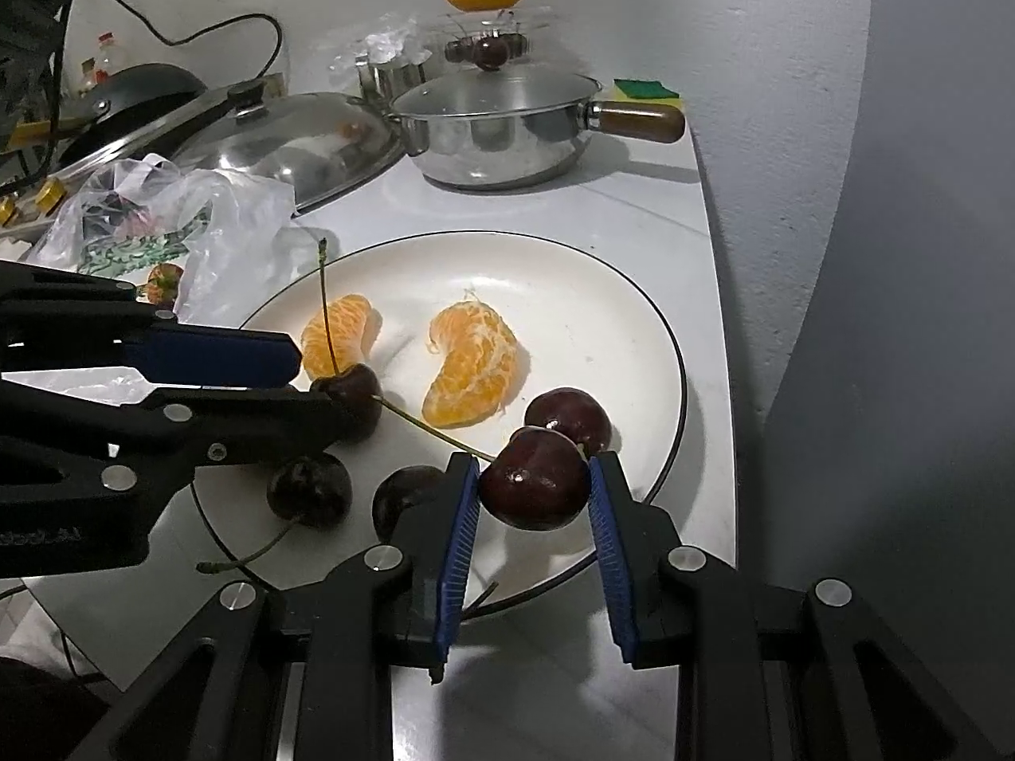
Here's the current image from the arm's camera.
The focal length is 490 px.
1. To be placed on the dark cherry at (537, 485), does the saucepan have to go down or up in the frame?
Down
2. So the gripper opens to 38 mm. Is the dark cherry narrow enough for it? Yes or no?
Yes
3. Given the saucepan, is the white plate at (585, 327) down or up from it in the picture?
Down
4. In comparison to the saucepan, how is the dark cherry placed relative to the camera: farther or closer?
Closer
